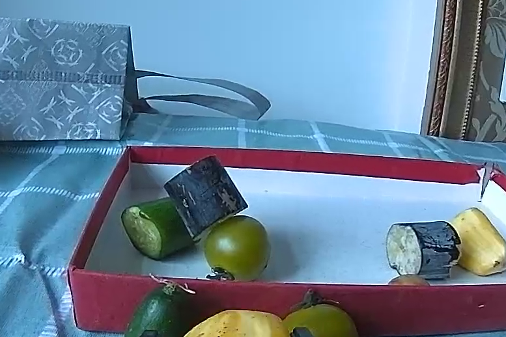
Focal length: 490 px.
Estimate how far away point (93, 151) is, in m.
0.457
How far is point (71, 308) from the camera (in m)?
0.240
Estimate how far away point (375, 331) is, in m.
0.227
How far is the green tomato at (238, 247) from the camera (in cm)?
26.0
